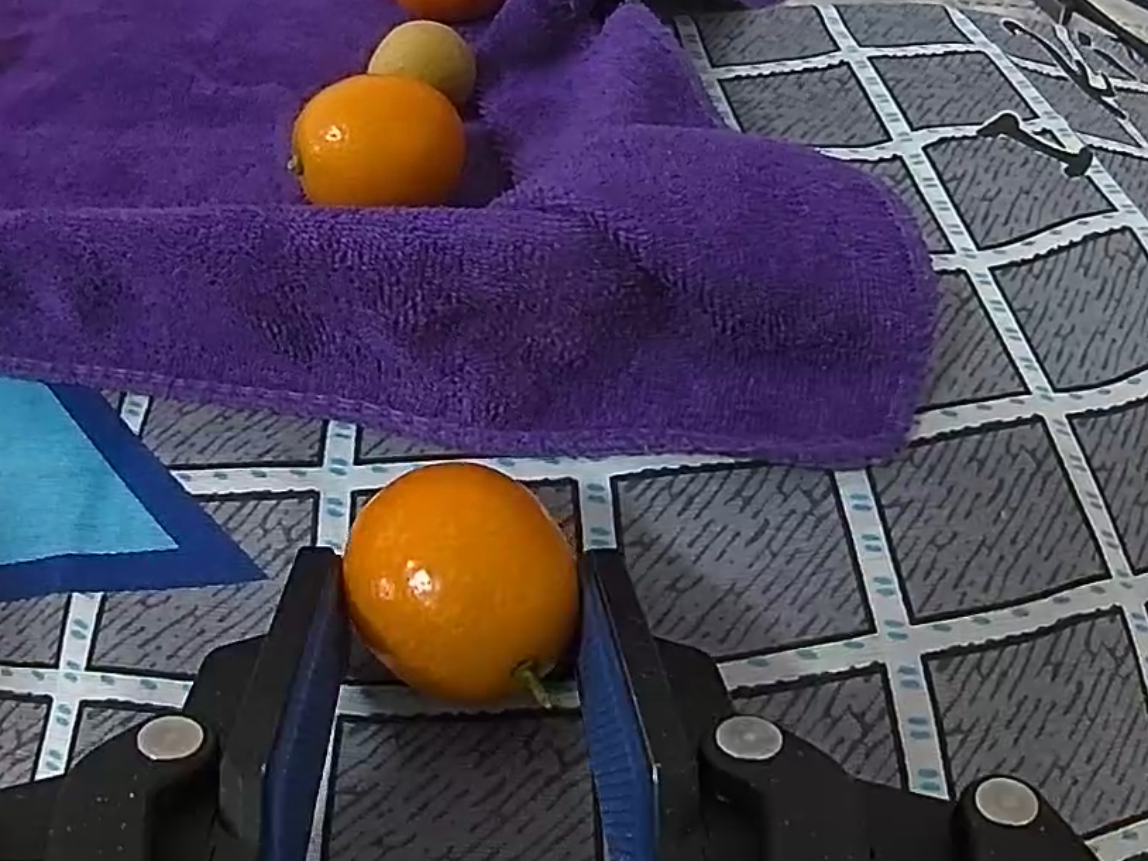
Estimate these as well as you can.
Input: For the slowest grab of the mandarin at (374,140), should the gripper parked at the right or left edge of the picture be used?
Output: Right.
Input: Suppose the image is mirrored across its horizontal midline. Is the mandarin at (374,140) then right or left of centre?
Output: Left.
